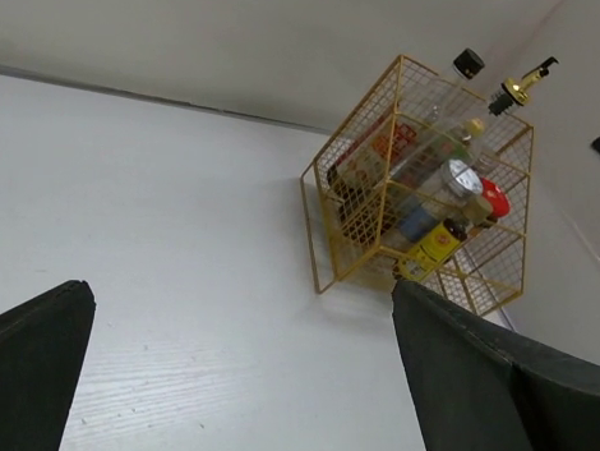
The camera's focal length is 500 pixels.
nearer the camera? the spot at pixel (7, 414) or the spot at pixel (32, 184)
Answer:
The spot at pixel (7, 414) sits closer.
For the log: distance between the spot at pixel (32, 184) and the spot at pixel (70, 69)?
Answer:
It's about 199 millimetres.
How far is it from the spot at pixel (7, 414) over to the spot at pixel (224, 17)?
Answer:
645 millimetres or so.
